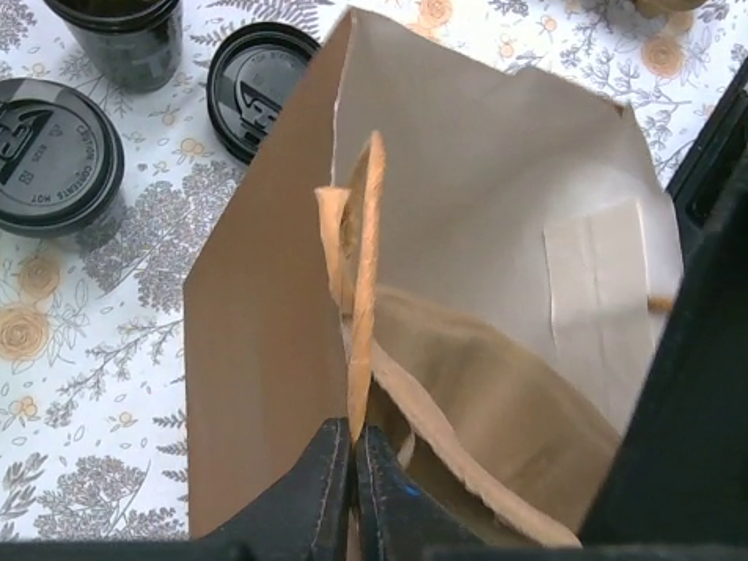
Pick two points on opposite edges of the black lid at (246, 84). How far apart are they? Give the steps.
True span ≈ 8.8 cm
Opposite edges: (217, 134), (283, 24)
Span in the image = √((283 − 217)² + (134 − 24)²) = 128 px
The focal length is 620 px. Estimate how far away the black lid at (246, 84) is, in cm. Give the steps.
Depth = focal length × true span ÷ span in the image = 620 × 8.8 ÷ 128 = 42.6 cm
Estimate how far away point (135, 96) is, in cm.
45.0
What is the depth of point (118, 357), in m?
0.430
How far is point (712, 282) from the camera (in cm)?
11.0
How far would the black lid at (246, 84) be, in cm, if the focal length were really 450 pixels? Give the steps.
Depth = focal length × true span ÷ span in the image = 450 × 8.8 ÷ 128 = 30.9 cm
